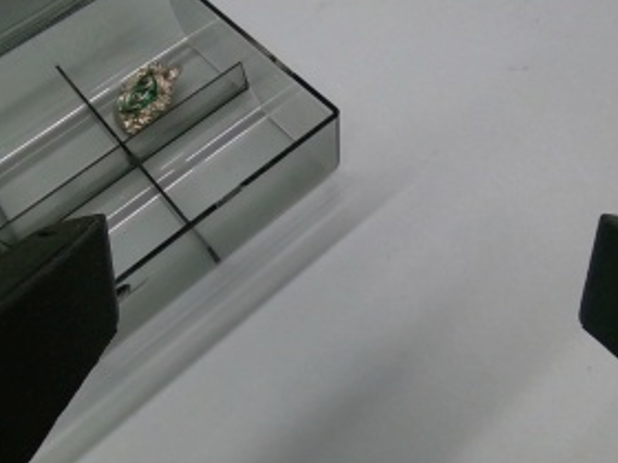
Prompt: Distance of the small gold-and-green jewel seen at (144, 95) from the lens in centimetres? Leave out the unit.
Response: 22.2

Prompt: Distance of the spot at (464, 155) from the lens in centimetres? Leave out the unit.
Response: 20.0

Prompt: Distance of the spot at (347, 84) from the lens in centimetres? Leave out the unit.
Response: 22.2

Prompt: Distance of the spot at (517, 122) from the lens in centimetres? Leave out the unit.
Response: 20.5

